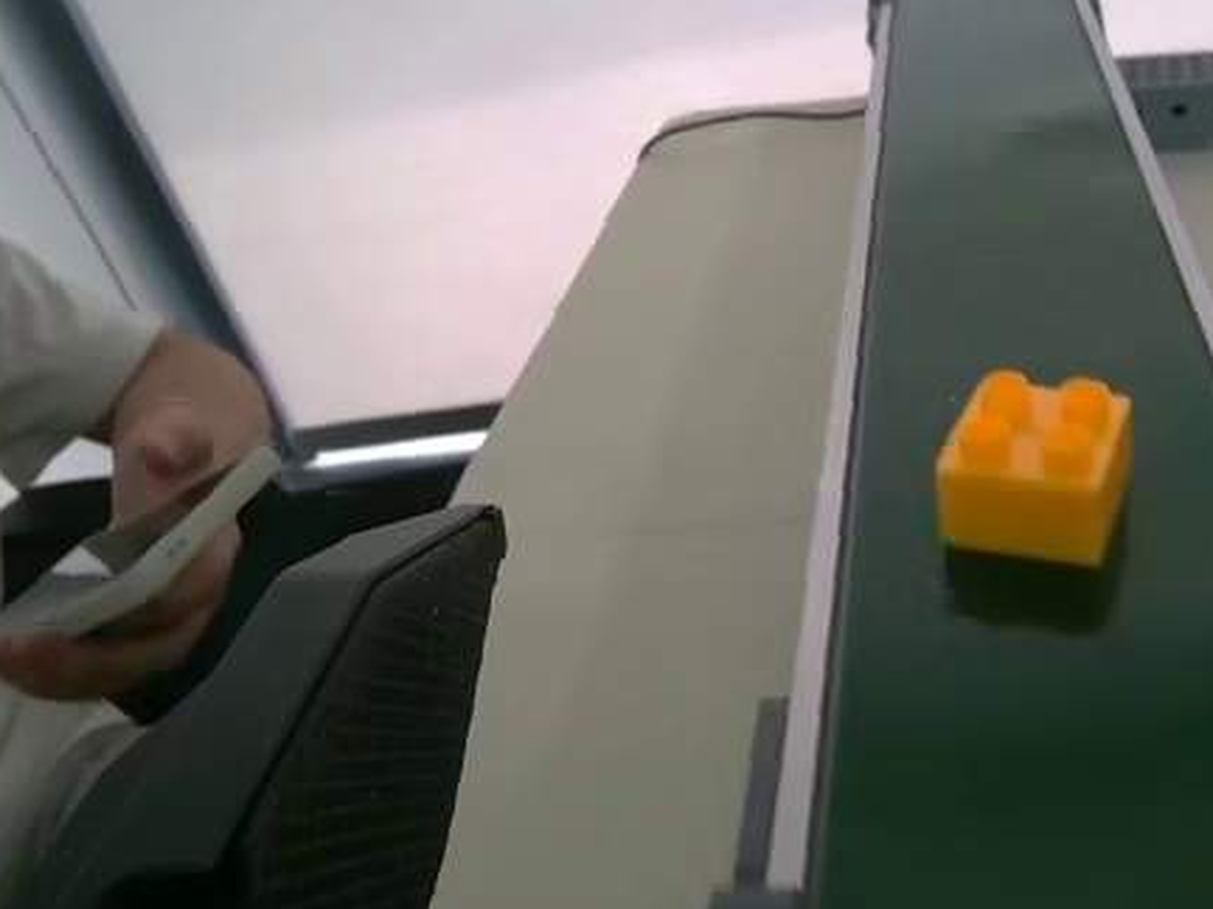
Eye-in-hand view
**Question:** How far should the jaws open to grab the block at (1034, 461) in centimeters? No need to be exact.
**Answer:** 4 cm

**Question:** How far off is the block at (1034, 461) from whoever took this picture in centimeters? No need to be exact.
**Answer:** 21 cm

